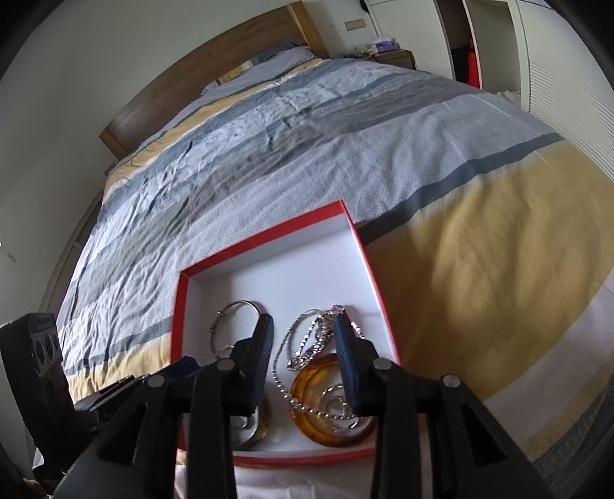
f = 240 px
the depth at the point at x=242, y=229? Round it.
It's 31 centimetres away.
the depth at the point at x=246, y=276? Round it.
It's 26 centimetres away.
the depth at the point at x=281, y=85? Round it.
It's 85 centimetres away.
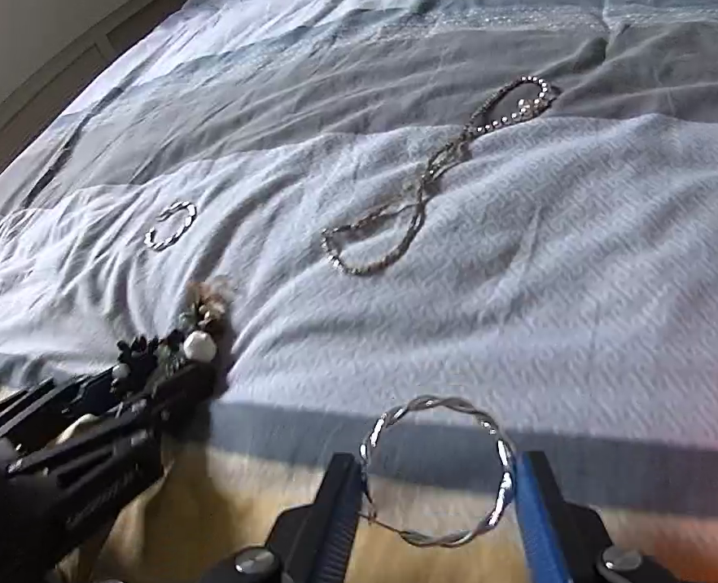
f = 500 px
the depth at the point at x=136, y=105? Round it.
It's 56 centimetres away.
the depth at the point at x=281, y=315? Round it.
It's 22 centimetres away.
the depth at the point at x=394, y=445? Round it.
It's 16 centimetres away.
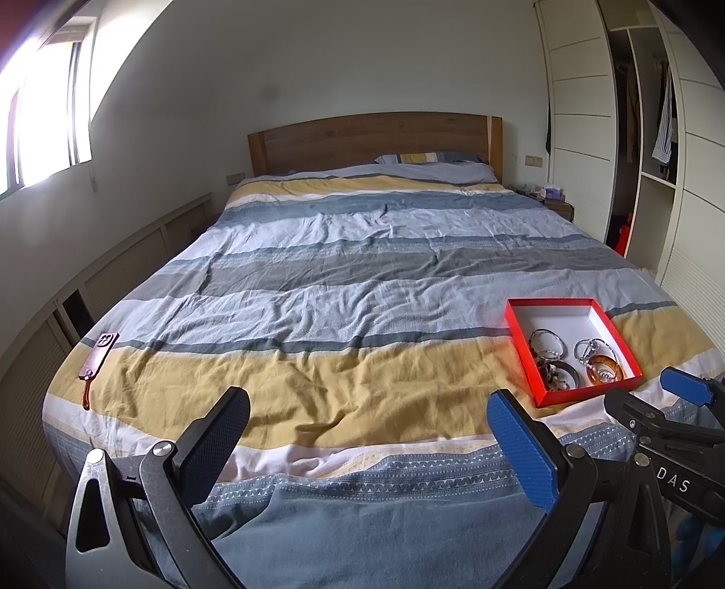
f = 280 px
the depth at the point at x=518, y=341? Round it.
It's 39 centimetres away.
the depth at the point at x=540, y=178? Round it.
It's 180 centimetres away.
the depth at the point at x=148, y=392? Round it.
It's 36 centimetres away.
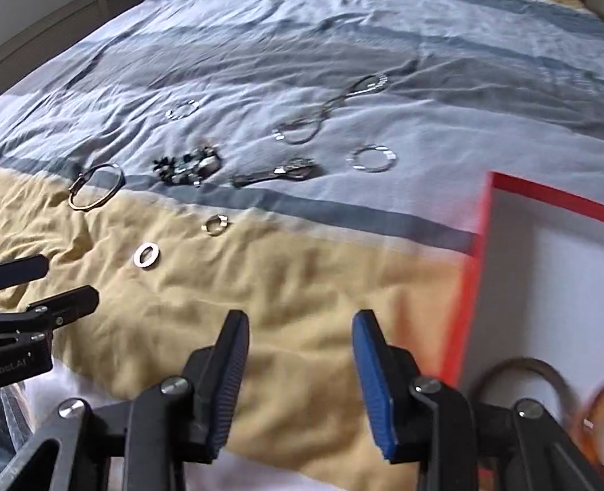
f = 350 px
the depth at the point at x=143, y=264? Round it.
It's 26 centimetres away.
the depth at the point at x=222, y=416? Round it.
It's 8 centimetres away.
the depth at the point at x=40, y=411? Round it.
It's 17 centimetres away.
